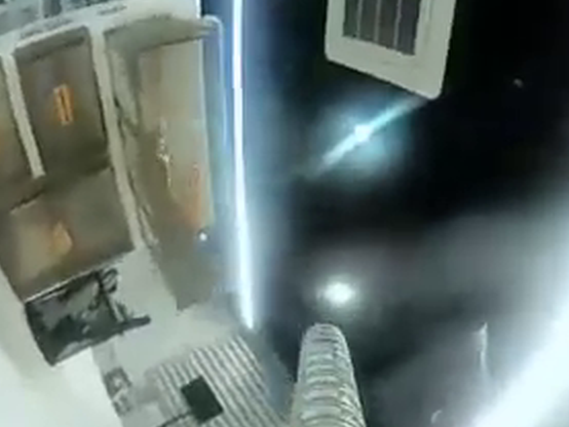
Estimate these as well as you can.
Using depth, how far is the dark pen holder @ column 87, row 317 from point column 329, row 56?
(A) 245 cm (B) 113 cm (C) 52 cm
Answer: (A)
Checking: how far is the dark pen holder @ column 87, row 317 from my camera right now?
(A) 24 cm (B) 45 cm
Answer: (B)
Which one's further back, point column 292, row 33 or point column 122, row 171?
(A) point column 122, row 171 (B) point column 292, row 33
Answer: (B)
Work out how far point column 563, row 48 is from the camera's viewpoint.
(A) 178 cm (B) 370 cm (C) 1599 cm (D) 769 cm
Answer: (A)
Tell me the distance between the camera and point column 229, row 413.
(A) 443 cm (B) 312 cm
Answer: (A)
What is the Euclidean distance between point column 229, row 413 and point column 520, row 126?
(A) 406 cm (B) 226 cm
Answer: (A)
